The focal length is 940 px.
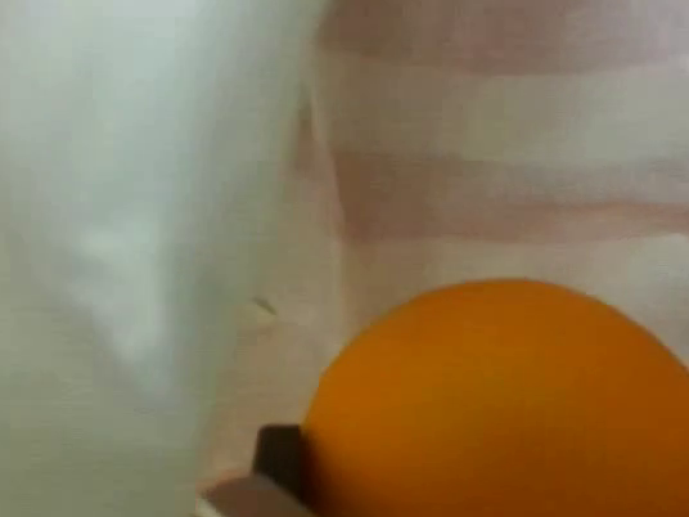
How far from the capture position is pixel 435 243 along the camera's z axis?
0.803 feet

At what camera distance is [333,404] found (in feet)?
0.479

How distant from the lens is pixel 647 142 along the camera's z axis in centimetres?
22.5

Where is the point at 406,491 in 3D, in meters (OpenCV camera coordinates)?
(0.009, 0.033, 0.133)

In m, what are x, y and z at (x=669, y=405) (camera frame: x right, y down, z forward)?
(0.048, 0.022, 0.139)

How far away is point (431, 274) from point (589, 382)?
0.367 feet

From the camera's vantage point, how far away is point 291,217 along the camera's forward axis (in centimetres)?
25.7

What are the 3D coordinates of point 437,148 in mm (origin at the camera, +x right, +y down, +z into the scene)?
(23, -27, 235)

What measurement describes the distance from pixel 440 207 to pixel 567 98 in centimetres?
4.0

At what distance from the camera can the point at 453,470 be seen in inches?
5.21

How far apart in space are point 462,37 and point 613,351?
4.14 inches

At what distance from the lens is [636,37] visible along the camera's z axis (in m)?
0.217

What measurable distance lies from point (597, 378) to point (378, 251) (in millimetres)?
109

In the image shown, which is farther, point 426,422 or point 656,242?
point 656,242

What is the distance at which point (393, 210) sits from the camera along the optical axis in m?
0.240

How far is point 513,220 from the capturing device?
0.242 m

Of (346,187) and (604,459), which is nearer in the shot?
(604,459)

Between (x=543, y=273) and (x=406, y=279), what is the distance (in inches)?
1.39

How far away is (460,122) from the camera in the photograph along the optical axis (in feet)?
0.763

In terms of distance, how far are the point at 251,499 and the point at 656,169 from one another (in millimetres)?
146
